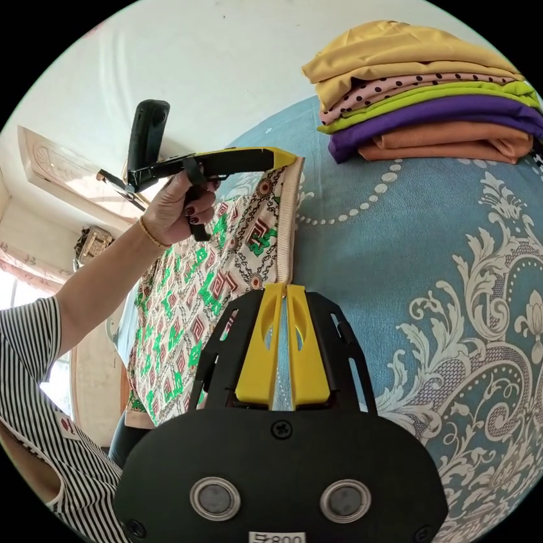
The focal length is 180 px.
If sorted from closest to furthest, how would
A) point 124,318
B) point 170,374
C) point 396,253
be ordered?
point 396,253 < point 170,374 < point 124,318

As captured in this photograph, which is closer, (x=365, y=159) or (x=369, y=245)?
(x=369, y=245)

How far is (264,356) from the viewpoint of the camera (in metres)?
0.070

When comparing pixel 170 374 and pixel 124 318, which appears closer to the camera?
pixel 170 374

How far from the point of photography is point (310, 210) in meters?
0.238

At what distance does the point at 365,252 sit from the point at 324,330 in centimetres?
12.1

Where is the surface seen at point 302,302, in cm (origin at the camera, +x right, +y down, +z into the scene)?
(1.8, 1.7, 10.1)

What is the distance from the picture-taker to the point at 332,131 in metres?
0.187

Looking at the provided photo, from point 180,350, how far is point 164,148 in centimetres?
92.0

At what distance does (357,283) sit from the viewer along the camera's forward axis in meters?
0.161

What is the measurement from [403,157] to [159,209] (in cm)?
31.7

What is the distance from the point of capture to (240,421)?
0.042 metres

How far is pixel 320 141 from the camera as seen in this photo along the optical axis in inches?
11.56

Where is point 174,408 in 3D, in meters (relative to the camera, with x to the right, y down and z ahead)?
(-0.195, 0.259, 0.258)

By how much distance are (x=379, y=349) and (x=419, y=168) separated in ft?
0.708

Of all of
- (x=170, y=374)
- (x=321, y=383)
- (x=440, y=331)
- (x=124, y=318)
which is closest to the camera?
(x=321, y=383)

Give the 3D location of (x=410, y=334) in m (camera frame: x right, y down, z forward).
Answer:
(0.113, 0.049, 0.114)

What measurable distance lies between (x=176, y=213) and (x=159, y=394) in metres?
0.395

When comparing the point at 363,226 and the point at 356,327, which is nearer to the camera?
the point at 356,327

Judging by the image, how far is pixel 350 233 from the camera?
0.612ft

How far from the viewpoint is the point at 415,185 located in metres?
0.155

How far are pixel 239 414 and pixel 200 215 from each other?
23.9 centimetres

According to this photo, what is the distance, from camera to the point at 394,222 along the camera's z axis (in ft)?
0.520
